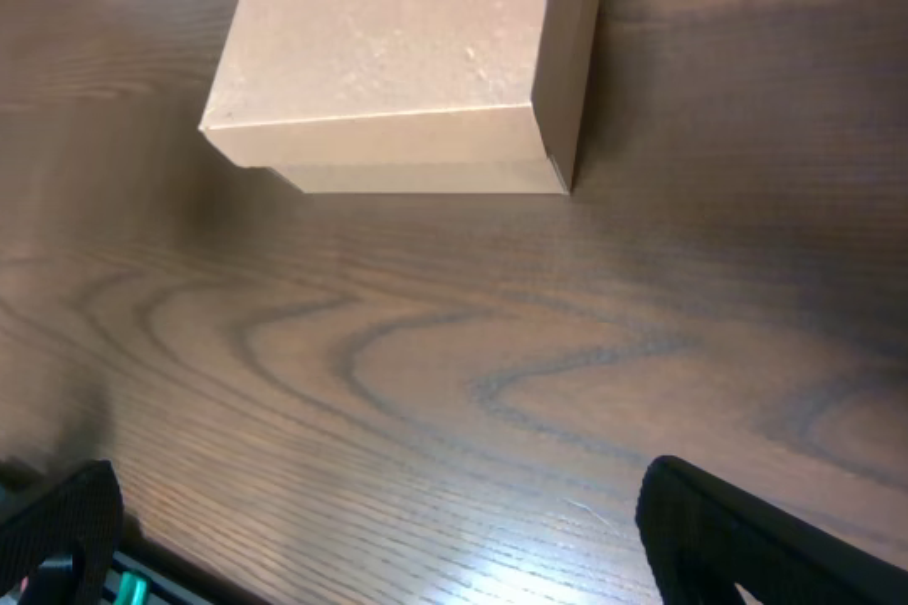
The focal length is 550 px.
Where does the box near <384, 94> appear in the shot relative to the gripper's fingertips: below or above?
above
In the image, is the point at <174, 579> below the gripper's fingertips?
yes
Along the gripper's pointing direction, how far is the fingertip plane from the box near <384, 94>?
roughly 205 millimeters
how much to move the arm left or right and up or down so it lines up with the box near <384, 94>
right 2 millimeters / up 52 millimeters
